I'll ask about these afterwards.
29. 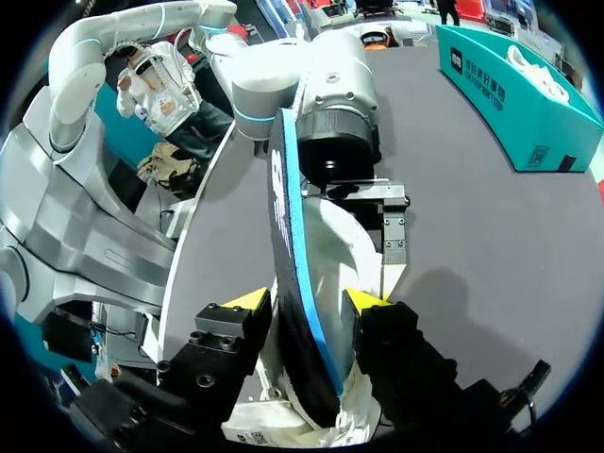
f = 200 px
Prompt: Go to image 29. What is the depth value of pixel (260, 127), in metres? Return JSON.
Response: {"estimate_m": 0.30}

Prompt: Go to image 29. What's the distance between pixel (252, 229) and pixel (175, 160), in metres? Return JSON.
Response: {"estimate_m": 1.94}

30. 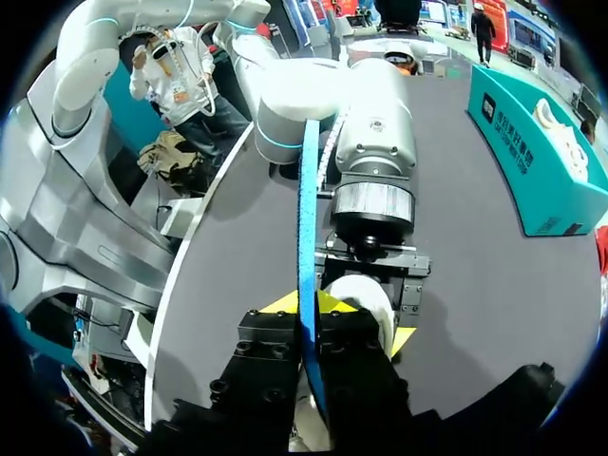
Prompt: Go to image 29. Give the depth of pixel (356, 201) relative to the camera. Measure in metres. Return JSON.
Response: {"estimate_m": 0.18}

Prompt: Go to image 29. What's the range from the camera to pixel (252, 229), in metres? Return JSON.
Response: {"estimate_m": 0.31}

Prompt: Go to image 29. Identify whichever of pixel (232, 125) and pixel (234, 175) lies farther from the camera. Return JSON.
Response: {"estimate": "pixel (232, 125)"}

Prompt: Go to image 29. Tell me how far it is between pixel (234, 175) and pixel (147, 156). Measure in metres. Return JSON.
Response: {"estimate_m": 2.06}

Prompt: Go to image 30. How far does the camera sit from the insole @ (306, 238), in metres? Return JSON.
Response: {"estimate_m": 0.10}

